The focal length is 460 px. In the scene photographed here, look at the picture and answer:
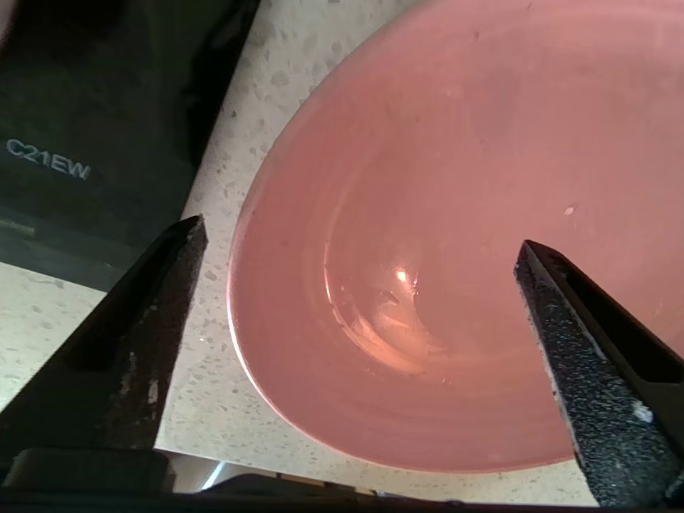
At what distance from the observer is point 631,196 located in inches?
6.55

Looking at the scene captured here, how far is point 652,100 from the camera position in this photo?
0.148 meters

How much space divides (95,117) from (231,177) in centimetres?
4.4

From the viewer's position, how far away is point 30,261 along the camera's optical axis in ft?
0.532

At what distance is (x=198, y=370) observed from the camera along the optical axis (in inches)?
8.29

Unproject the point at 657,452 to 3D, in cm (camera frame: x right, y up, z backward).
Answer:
(4.5, -2.8, -6.8)

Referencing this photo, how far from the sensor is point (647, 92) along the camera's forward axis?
146 millimetres

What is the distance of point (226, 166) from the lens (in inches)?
6.05

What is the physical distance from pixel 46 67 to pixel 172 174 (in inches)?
1.74

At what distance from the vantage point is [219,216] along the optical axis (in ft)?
0.533

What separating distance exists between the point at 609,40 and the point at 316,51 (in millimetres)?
82

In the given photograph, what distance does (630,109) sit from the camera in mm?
148

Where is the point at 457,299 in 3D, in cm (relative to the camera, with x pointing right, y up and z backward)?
(4.4, -1.6, -18.0)

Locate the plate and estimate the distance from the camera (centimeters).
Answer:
[503, 214], 16.2 centimeters

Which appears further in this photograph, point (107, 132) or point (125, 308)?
point (107, 132)

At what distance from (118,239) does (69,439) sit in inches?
4.35

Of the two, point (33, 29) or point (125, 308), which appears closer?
point (125, 308)

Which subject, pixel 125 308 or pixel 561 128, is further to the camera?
pixel 561 128
